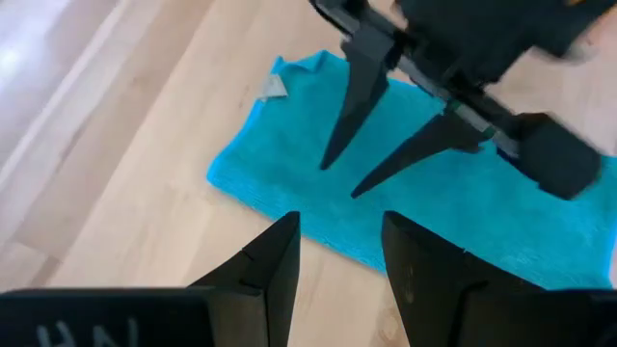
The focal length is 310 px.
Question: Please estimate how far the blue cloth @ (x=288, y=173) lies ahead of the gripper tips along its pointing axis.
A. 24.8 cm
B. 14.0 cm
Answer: B. 14.0 cm

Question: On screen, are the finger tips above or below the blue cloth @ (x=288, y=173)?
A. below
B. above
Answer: A. below

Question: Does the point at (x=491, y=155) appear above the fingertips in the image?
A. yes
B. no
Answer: A. yes

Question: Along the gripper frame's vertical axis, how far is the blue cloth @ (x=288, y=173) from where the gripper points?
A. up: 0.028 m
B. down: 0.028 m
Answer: B. down: 0.028 m

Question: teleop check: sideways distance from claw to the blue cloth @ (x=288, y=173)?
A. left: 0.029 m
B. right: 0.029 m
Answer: A. left: 0.029 m

